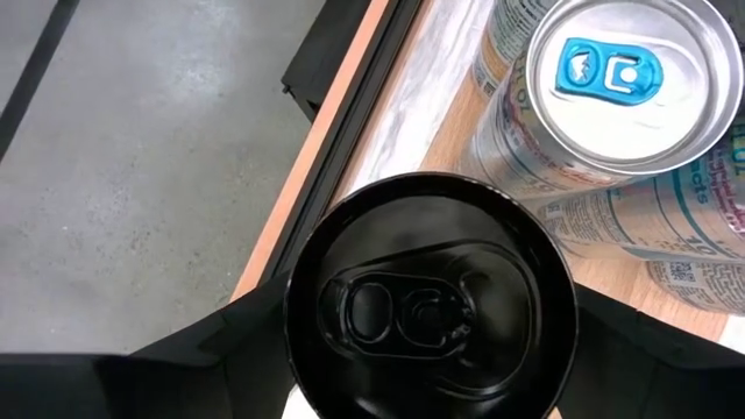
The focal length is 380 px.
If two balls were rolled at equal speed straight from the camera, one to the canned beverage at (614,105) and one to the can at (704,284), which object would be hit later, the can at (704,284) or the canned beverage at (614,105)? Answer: the can
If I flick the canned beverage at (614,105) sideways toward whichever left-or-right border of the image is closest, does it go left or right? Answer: right
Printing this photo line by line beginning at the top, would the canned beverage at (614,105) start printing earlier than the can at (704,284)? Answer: yes
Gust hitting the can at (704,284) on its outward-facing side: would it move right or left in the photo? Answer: left
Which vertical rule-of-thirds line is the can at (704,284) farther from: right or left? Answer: left
